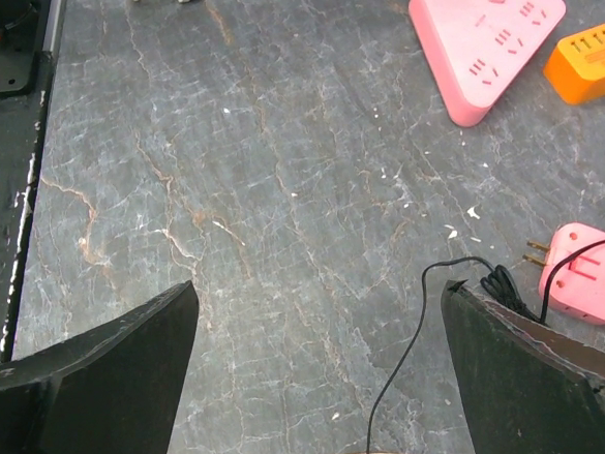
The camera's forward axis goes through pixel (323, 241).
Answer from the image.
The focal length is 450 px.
Estimate the position of the pink adapter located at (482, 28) with respect to the gripper's fingertips: three numbers x, y, z in mm, camera axes x right, y down, z forward.
(135, -196, 225)

